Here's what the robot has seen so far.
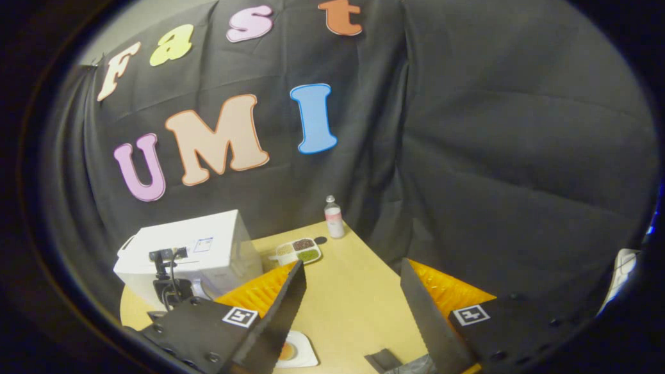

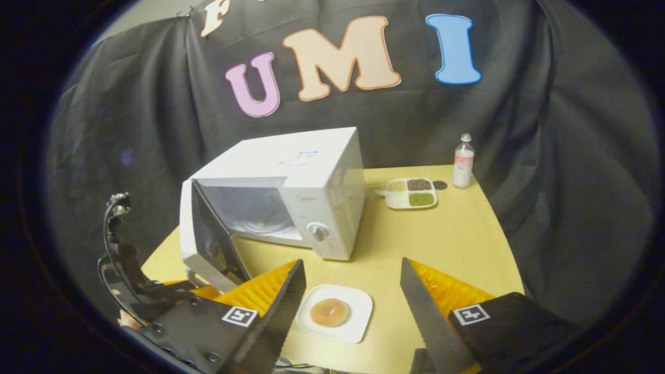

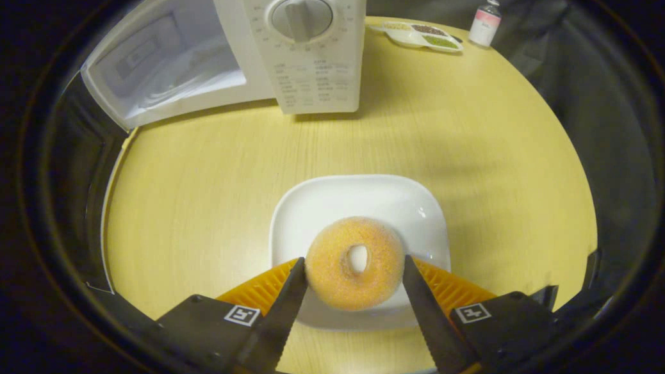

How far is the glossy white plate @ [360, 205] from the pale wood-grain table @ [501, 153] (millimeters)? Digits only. 179
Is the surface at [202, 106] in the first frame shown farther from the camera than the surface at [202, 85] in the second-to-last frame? no
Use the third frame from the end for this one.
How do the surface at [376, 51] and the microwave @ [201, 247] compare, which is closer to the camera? microwave @ [201, 247]
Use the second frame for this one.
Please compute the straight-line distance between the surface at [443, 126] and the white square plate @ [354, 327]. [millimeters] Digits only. 694
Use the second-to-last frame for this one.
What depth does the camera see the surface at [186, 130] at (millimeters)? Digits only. 838
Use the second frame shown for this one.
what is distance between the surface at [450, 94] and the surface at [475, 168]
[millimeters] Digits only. 334
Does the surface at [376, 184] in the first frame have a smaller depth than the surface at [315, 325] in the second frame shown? no
